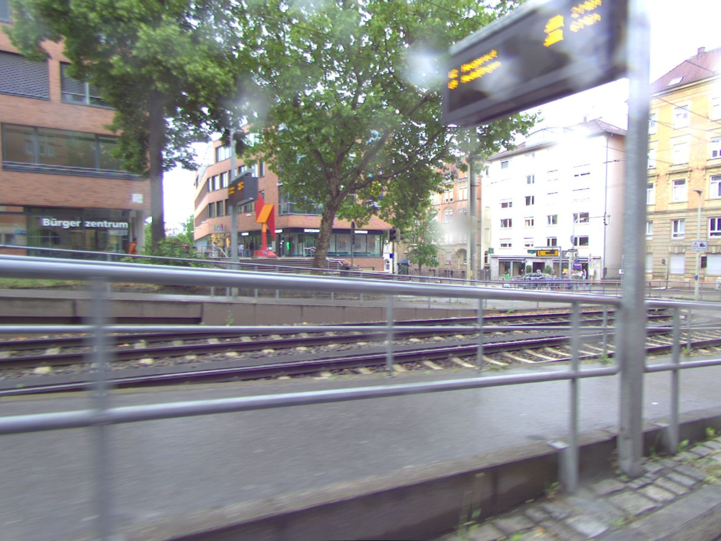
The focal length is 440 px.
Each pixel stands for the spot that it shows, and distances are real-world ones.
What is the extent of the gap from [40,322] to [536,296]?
1704 cm

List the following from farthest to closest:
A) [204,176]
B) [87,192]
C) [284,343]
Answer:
1. [204,176]
2. [87,192]
3. [284,343]

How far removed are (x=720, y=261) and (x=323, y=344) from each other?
157ft

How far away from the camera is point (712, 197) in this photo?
41.4 meters

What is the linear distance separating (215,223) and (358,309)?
4634 centimetres

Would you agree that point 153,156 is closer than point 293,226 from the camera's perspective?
Yes

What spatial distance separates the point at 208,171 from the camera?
58.1 metres

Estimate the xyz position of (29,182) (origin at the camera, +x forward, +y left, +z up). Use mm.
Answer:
(22432, 16259, 4139)

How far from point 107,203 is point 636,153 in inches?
1039

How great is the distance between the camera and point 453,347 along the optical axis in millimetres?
8286

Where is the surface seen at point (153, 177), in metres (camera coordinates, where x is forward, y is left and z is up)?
(16.05, 7.34, 3.18)

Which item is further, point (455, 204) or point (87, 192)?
point (455, 204)

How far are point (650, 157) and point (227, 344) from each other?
6.86 metres

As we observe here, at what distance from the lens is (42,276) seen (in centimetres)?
1447

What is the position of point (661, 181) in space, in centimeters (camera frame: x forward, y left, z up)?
(4540, -3154, 900)

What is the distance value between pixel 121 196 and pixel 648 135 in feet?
86.5

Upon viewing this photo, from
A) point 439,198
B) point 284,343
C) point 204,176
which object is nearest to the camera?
point 284,343

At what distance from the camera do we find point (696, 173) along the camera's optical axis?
140ft

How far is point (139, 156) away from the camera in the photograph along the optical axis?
16.2 m

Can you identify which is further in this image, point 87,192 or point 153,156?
point 87,192

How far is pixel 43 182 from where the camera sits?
22697 millimetres

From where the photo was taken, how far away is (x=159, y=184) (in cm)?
1621

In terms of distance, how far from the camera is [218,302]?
10.3 m
